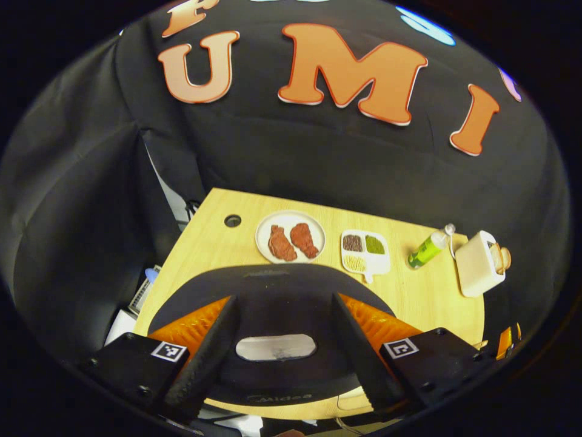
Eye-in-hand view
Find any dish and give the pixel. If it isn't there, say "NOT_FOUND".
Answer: [365, 257]
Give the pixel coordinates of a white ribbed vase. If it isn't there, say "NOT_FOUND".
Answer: NOT_FOUND
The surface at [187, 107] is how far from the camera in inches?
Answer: 20.1
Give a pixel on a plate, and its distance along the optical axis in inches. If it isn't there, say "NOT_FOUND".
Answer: [290, 220], 25.0 inches
